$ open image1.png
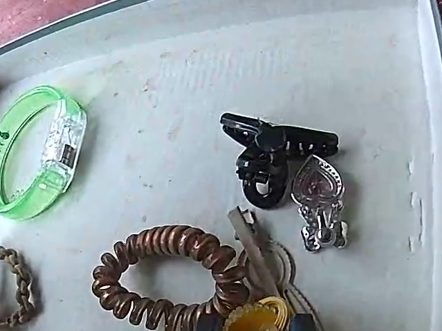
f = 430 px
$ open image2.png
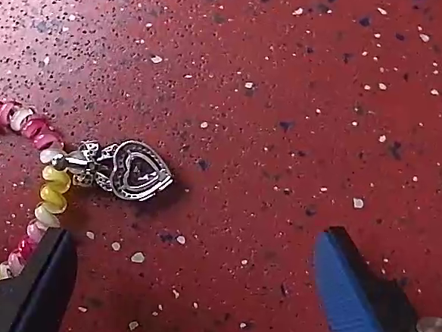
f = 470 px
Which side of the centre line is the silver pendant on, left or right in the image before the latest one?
right
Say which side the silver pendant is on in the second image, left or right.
left
